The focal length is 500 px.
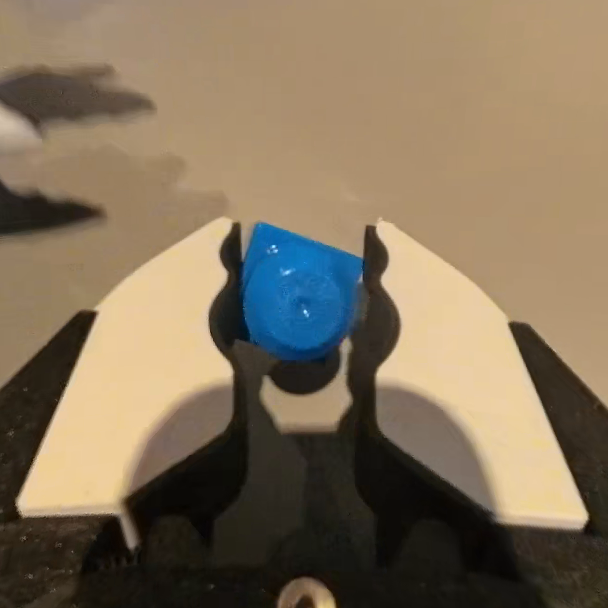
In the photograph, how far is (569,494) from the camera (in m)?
0.07

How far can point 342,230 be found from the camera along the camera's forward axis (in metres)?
0.20

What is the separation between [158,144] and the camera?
0.24m

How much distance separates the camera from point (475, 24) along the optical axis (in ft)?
0.77

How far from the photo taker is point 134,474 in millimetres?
67

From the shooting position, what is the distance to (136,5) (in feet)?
0.94

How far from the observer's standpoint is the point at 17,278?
221 mm

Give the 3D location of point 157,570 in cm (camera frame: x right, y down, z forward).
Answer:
(-1.5, 2.7, 5.4)

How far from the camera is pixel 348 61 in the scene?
0.784ft

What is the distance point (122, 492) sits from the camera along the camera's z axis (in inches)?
2.56
